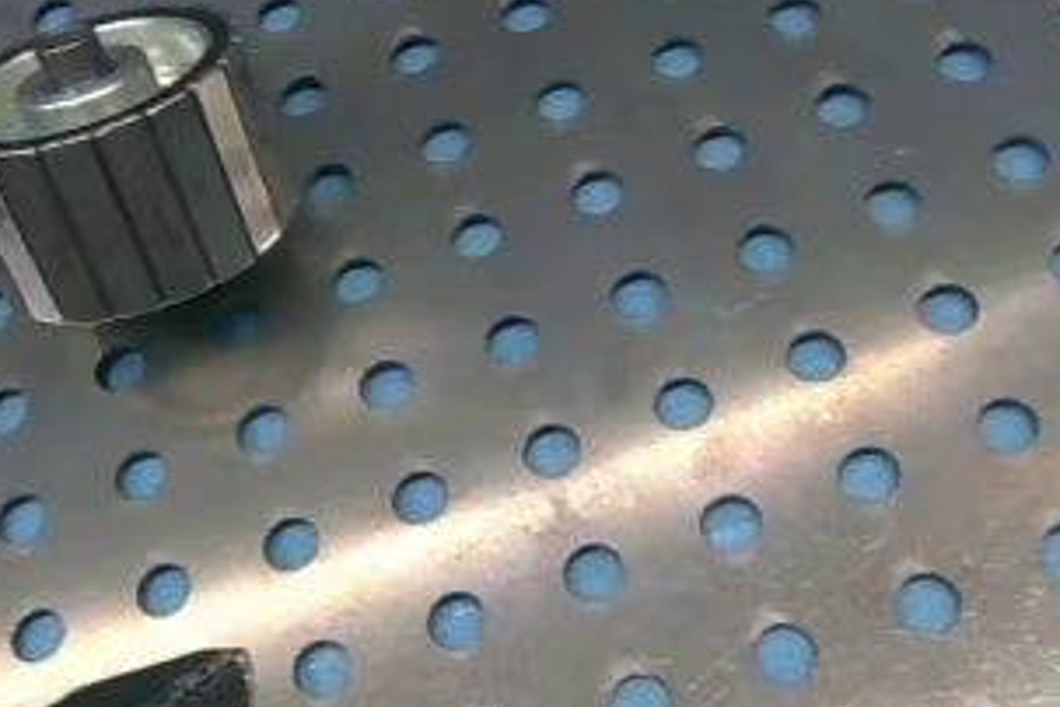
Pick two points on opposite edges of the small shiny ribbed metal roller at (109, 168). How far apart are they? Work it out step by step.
Real size ≈ 4.3 cm
Edges: (60, 33), (159, 306)
Size in the image = sqrt((159 - 60)^2 + (306 - 33)^2) = 290 px
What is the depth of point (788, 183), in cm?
20.2
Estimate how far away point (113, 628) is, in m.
0.191
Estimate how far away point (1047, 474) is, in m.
0.176
